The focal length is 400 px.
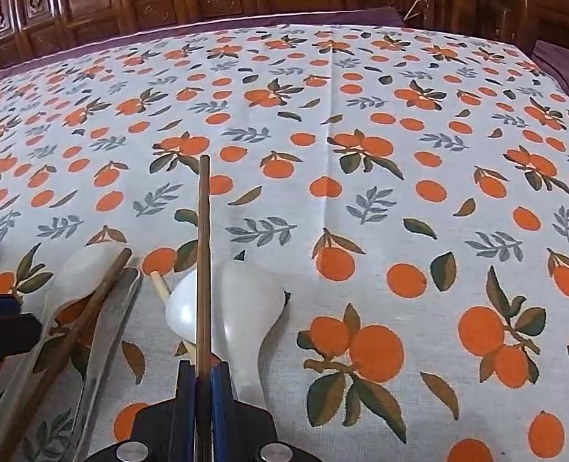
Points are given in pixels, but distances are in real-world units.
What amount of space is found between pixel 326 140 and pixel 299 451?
243 millimetres

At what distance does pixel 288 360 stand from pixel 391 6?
3.829 ft

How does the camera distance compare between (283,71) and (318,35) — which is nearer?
(283,71)

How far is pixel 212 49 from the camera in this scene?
1.609 ft

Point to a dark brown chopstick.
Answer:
(202, 256)

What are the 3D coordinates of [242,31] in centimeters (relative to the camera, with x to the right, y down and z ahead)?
(-5.0, -30.4, 55.0)

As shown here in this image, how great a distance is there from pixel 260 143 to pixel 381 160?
0.090 m

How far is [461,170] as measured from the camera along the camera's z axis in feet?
0.849

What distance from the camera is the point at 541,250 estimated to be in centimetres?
20.3

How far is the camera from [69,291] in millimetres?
190

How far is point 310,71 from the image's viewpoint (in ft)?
1.313

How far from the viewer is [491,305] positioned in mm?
178

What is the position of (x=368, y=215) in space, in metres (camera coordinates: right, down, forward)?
(0.049, -0.010, 0.228)

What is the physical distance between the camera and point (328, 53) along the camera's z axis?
442 mm

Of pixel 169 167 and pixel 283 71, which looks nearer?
pixel 169 167

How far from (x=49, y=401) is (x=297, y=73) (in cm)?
37.1

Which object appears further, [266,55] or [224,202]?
[266,55]

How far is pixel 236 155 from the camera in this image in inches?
11.14
